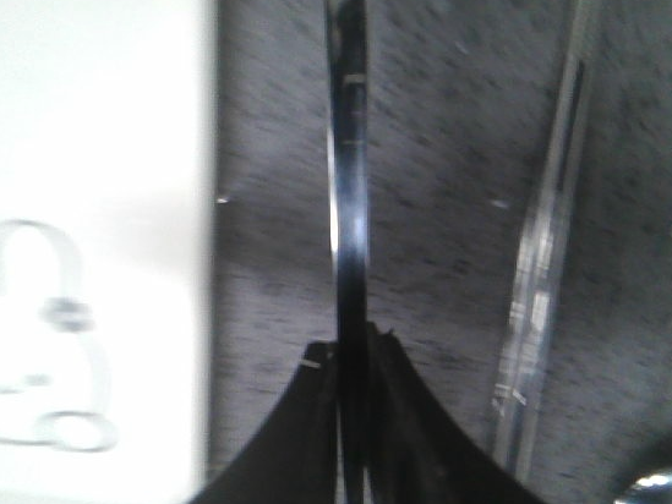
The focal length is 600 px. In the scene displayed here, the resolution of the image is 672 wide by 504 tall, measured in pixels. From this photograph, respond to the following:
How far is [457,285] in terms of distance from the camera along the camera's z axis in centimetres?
18.1

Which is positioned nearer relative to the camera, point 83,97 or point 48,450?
point 83,97

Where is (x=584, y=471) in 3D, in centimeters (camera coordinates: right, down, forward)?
(7.9, 7.0, 19.7)

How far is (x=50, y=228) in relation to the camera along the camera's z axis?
17.5cm

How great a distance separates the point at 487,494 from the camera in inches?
2.66

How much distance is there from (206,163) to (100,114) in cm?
3.1

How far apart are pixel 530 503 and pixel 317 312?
0.119 meters

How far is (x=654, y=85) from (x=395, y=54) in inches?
2.86

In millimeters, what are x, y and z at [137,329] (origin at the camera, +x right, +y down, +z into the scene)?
(-59, 23, 183)

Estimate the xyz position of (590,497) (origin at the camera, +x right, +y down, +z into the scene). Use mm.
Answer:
(82, 79, 199)

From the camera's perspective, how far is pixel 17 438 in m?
0.192

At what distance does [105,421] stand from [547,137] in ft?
0.515

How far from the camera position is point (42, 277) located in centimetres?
17.9

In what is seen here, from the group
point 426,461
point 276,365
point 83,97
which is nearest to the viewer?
point 426,461

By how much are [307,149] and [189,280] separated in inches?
2.05

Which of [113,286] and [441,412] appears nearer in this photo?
[441,412]

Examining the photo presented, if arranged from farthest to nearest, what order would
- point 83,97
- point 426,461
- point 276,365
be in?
point 276,365 > point 83,97 > point 426,461

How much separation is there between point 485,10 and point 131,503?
0.599 ft

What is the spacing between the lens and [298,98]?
0.166m

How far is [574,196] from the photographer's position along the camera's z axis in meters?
0.174

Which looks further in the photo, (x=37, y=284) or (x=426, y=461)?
(x=37, y=284)

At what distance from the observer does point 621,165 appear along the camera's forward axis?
6.76 inches

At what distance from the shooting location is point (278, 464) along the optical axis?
0.247 ft
